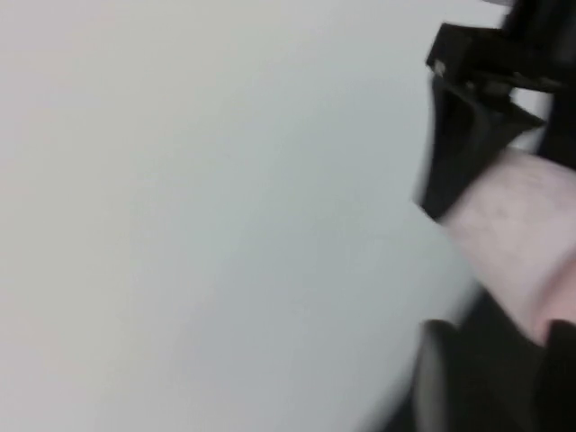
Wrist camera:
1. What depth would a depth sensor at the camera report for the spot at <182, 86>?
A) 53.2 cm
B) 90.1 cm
A
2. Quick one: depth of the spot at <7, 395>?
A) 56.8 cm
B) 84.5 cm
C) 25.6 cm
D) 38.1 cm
A
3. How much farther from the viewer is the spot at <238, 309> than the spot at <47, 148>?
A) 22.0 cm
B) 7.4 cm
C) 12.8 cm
C
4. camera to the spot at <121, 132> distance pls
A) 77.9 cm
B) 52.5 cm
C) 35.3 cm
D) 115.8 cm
B
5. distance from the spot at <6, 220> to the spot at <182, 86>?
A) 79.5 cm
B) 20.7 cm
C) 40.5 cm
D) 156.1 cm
B
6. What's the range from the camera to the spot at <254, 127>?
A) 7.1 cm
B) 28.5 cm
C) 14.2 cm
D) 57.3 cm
D
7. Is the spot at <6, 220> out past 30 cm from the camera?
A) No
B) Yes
B
